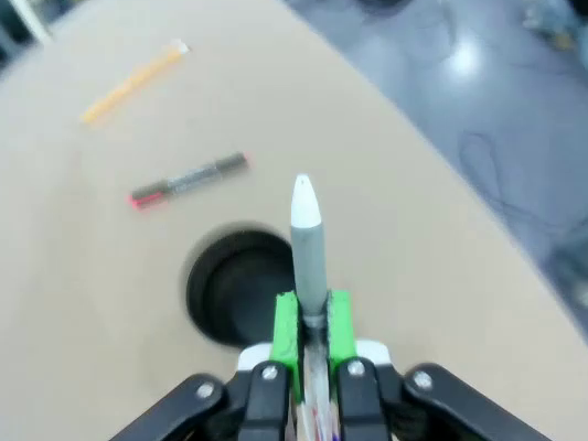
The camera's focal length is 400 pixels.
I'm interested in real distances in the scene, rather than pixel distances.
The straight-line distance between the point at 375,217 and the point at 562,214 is 126.0 centimetres.
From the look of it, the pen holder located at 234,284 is 28.3 centimetres from the camera.
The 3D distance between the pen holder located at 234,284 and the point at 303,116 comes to 21.4 centimetres.
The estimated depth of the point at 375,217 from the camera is 36.5 centimetres.
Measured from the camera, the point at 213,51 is 47.6 centimetres away.
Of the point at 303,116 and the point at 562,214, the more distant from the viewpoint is the point at 562,214.
